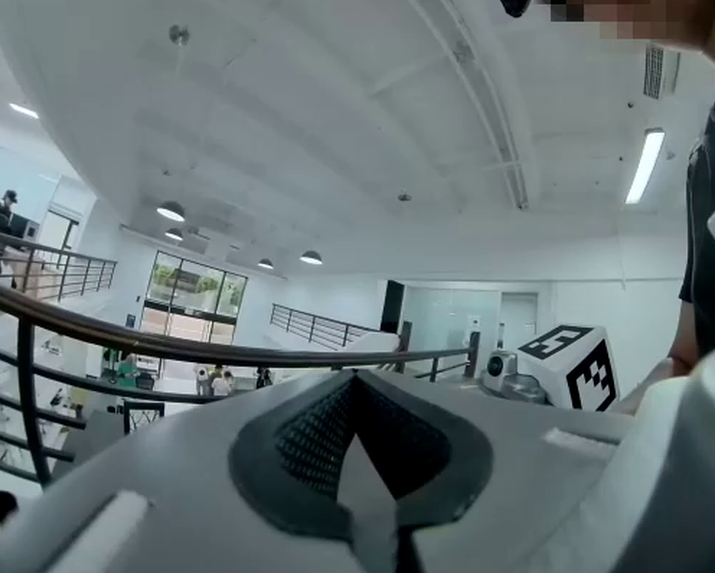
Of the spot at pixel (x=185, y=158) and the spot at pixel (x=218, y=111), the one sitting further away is the spot at pixel (x=185, y=158).
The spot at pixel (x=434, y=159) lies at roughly 2.83 m from the camera.
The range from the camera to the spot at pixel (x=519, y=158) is 2.06 m.
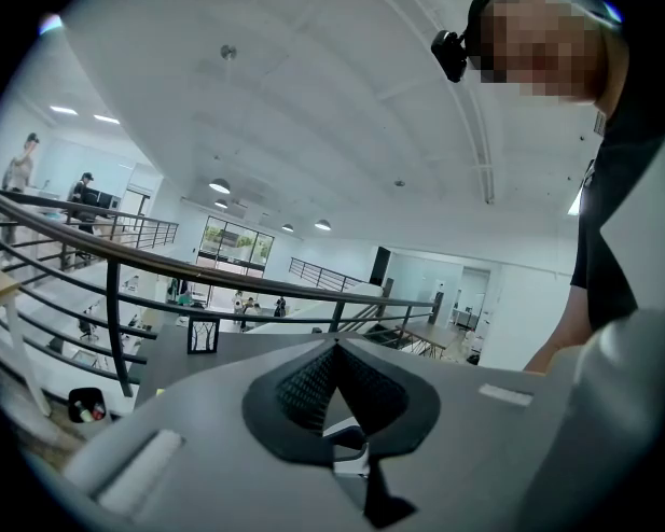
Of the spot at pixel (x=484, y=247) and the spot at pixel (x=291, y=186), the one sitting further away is the spot at pixel (x=291, y=186).
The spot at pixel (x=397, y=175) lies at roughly 3.34 m from the camera.
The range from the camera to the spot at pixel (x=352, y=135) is 2.55 m.
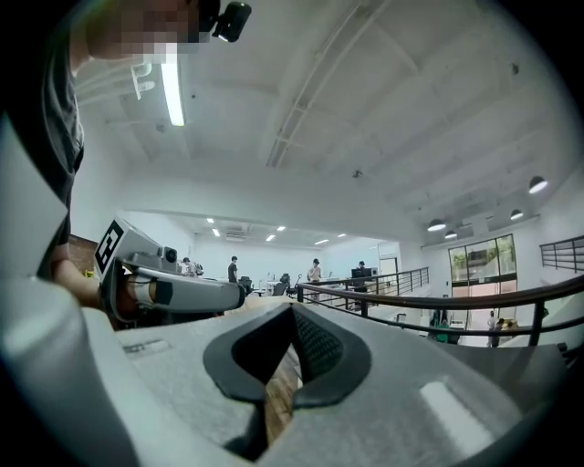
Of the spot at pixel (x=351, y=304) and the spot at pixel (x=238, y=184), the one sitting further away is the spot at pixel (x=351, y=304).
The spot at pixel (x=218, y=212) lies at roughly 2.22 m from the camera.
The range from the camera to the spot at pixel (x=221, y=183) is 2.29 m.
